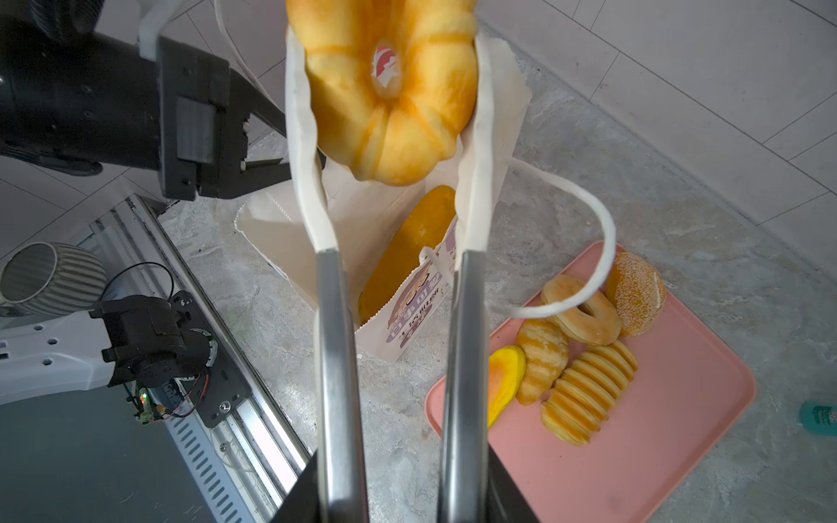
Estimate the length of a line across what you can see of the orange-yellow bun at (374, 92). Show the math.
Actual size ≈ 5.3 cm
Edges: (311, 92), (476, 92)
Apparent size = 476 - 311 = 165 px
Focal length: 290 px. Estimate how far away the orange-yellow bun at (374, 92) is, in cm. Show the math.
Distance = focal length · actual size / apparent size = 290 · 5.3 / 165 = 9.3 cm
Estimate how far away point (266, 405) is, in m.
0.425
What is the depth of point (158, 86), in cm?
14.6
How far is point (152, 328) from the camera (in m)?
0.329
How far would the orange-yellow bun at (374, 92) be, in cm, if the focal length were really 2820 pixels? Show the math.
Distance = focal length · actual size / apparent size = 2820 · 5.3 / 165 = 90.6 cm
